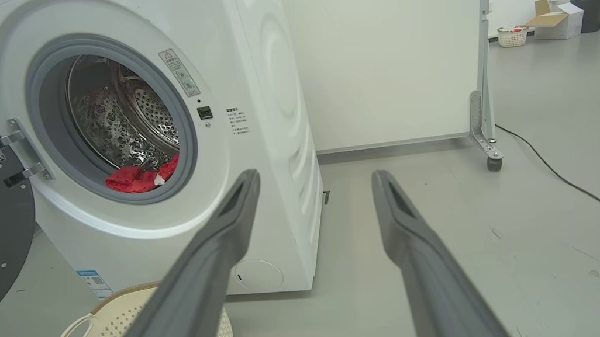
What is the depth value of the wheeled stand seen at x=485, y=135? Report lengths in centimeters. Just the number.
98.1
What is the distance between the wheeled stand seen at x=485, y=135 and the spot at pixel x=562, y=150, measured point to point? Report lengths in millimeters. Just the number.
232
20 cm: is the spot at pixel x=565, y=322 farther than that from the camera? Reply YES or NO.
YES
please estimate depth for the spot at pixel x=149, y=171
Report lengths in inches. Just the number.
25.2
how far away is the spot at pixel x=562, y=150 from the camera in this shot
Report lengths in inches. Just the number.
35.1
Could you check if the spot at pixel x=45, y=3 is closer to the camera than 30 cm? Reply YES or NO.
NO
